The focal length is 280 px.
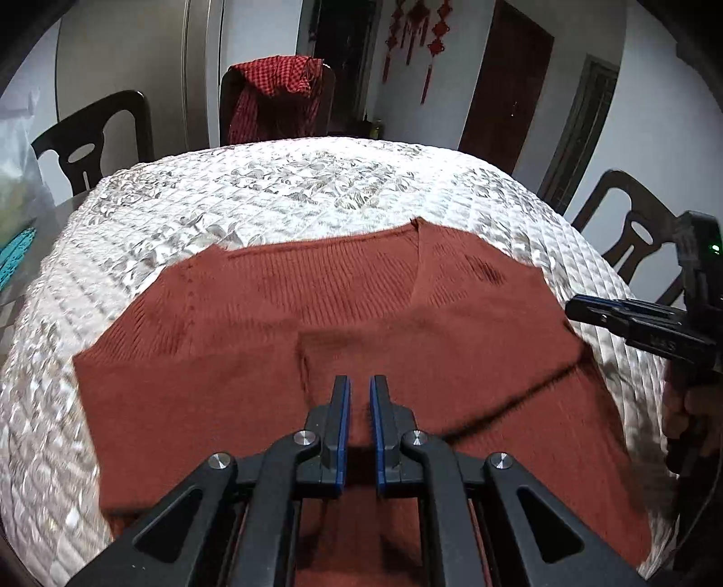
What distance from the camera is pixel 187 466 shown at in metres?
0.096

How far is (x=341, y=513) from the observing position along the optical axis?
0.330ft

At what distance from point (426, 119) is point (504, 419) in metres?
2.737

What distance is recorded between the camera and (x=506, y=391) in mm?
145

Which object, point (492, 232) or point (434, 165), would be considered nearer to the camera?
point (492, 232)

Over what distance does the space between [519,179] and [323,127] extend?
2.570m

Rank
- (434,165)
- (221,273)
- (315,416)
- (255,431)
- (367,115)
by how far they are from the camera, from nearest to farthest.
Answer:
(315,416), (255,431), (221,273), (434,165), (367,115)

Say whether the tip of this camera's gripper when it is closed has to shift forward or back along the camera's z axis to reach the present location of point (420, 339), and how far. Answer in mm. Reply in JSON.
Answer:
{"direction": "forward", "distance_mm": 30}

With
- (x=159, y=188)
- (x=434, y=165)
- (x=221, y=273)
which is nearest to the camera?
(x=221, y=273)

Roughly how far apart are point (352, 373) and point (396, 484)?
76 millimetres

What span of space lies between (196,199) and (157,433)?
10.45 inches

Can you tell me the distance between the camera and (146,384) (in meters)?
0.118

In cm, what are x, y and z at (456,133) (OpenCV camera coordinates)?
(84.6, -150.6, 191.9)

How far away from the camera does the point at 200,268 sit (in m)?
0.180

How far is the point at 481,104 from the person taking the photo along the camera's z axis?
5.612 ft

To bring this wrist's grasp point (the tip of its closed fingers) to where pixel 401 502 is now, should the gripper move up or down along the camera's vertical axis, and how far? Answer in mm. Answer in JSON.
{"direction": "down", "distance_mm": 55}

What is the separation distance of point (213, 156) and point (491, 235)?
1.408ft

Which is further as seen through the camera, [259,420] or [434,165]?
[434,165]

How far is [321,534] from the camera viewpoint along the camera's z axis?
0.092 m

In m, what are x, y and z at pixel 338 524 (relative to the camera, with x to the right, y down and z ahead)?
(-0.008, 0.096, 0.097)

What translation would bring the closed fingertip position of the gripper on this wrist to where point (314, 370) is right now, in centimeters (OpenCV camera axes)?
(-2.2, -0.4, 0.8)

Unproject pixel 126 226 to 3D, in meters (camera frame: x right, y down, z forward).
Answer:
(-0.265, -0.096, 0.226)

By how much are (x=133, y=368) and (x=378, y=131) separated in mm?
3362

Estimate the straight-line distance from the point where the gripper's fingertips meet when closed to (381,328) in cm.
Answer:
4.1

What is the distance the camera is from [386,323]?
0.164m

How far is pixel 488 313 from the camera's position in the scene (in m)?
0.192

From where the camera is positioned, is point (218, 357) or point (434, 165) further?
point (434, 165)
